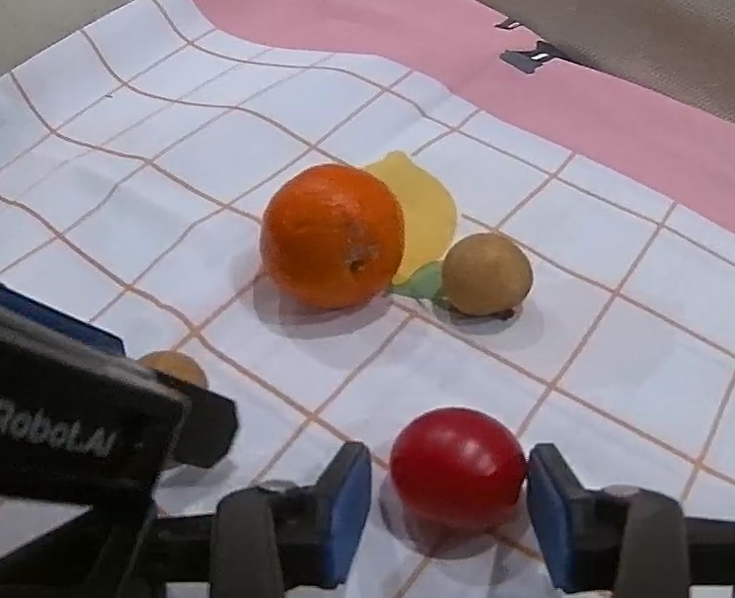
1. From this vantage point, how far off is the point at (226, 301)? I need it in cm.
~21.2 cm
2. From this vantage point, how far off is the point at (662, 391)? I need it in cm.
~18.9 cm
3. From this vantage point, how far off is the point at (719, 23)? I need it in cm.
~32.3 cm
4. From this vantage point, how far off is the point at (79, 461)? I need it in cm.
~8.0 cm
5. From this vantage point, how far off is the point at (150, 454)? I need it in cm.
~8.9 cm
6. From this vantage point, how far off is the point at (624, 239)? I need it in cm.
~23.8 cm
